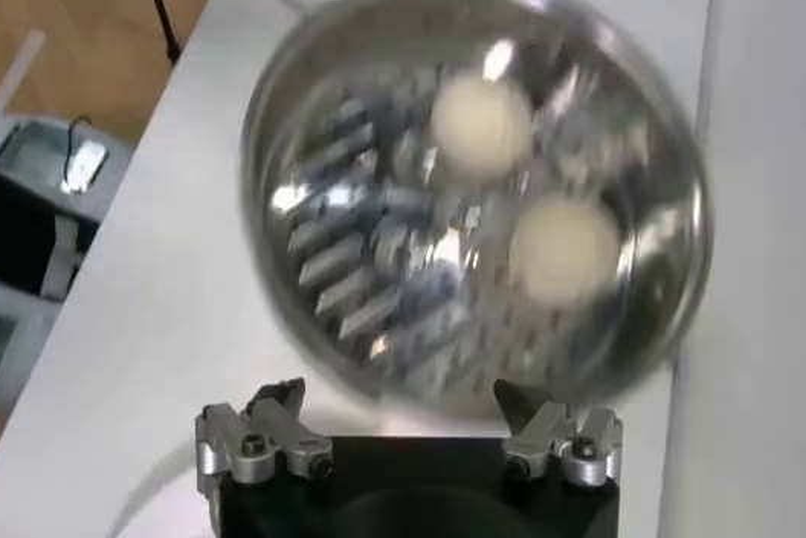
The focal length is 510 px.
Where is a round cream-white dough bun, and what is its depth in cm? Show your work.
Location: (483, 115)
Edge pixels: (430, 120), (530, 134)
Size in pixels = sqrt((530 - 430)^2 + (134 - 120)^2) = 101 px
True size ≈ 7.4 cm
Distance from the camera = focal length * true size / size in pixels = 510 * 7.4 / 101 = 37.4 cm
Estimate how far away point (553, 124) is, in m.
0.398
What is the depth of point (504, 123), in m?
0.355
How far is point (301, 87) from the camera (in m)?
0.353
